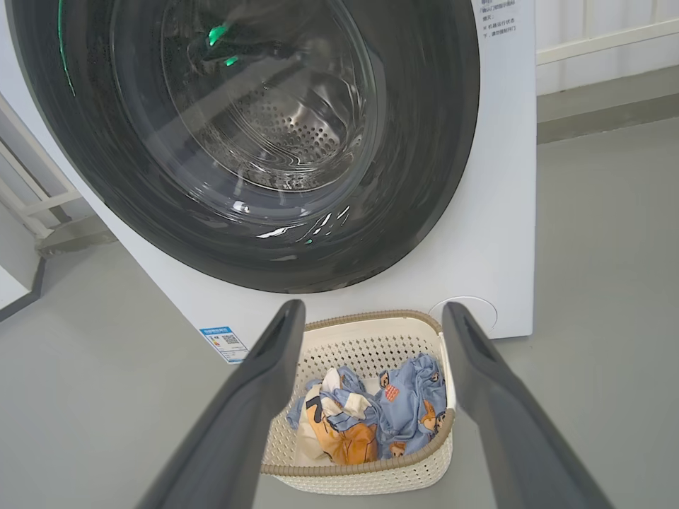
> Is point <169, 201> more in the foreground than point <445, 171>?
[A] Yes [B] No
[B]
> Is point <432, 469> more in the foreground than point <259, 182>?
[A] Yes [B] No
[A]
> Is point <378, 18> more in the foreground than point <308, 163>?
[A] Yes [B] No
[A]
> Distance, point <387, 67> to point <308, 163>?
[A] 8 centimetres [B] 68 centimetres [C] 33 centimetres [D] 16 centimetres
[D]
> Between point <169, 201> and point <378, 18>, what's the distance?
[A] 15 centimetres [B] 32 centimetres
[B]
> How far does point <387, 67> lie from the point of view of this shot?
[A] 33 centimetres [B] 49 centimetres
[A]
